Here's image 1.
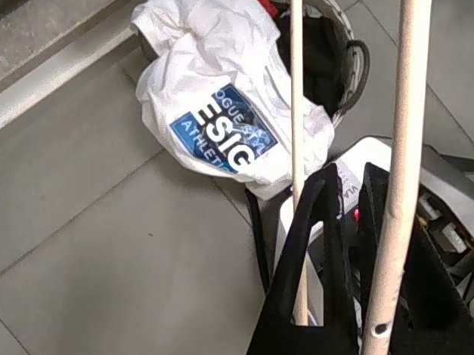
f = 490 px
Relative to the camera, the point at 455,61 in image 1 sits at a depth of 128 cm.
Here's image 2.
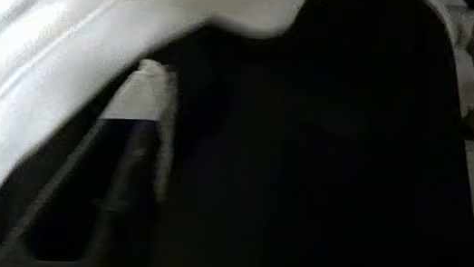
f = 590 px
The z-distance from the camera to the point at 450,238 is 17 cm.
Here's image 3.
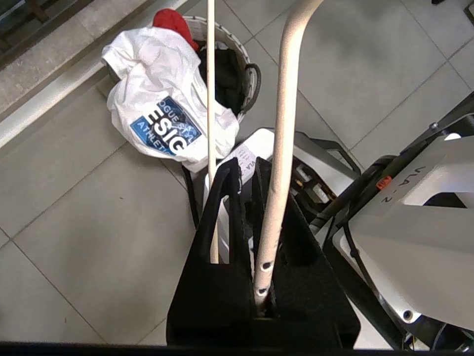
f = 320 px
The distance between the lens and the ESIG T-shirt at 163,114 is 85 cm.
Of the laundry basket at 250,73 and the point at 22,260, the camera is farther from the point at 22,260.
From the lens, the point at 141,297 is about 122 cm away.
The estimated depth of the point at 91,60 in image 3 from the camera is 103 cm.
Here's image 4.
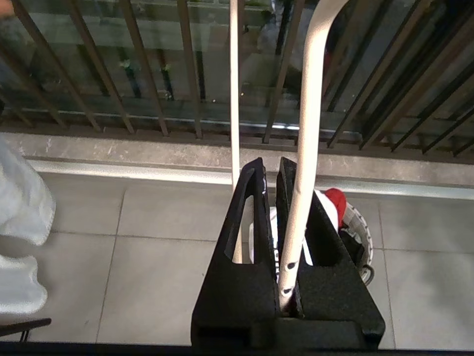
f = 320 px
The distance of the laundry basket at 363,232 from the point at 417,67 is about 56 cm.
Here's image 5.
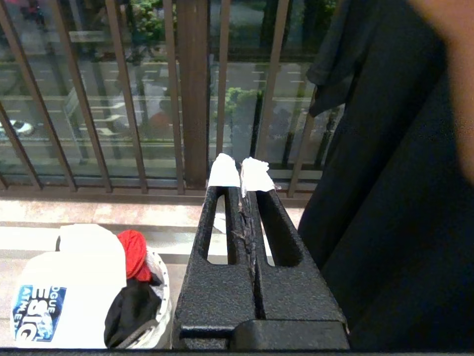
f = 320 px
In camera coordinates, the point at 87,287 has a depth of 82 cm.
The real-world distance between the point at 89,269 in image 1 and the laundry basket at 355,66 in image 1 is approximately 79 cm.
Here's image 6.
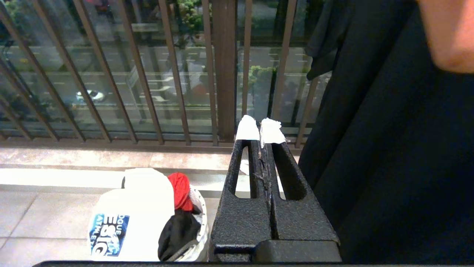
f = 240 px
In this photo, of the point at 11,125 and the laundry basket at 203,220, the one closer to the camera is the laundry basket at 203,220.
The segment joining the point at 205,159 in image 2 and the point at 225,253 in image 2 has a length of 2 cm.
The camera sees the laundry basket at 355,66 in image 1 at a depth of 93 cm.
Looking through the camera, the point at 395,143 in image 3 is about 141 cm away.
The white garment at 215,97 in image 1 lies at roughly 89 cm from the camera.
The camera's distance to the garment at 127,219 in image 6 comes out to 83 cm.
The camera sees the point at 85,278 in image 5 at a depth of 82 cm.
